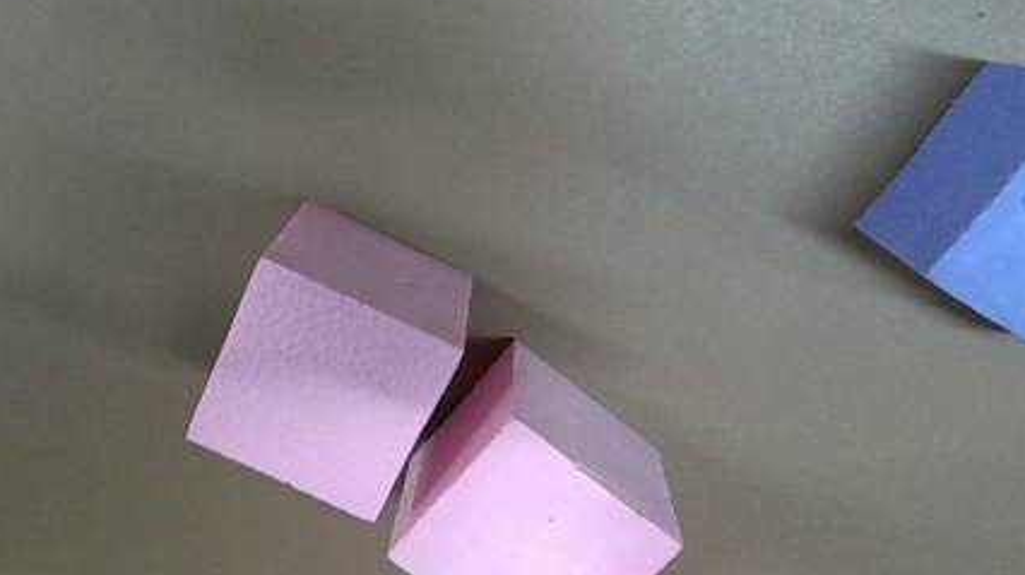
Holding the camera still, in which sideways direction must the pink foam cube at (342, 352) be moved to be centred in the image? Format: JSON
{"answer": "right"}
Looking at this image, is the pink block at (535, 511) placed to the right or the left of the pink foam cube at (342, 352)? Format: JSON
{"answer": "right"}
Looking from the pink block at (535, 511) in the image, is the pink foam cube at (342, 352) up or down? Format: JSON
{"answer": "up"}
Is the width of the pink foam cube at (342, 352) under 13 centimetres? Format: JSON
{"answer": true}
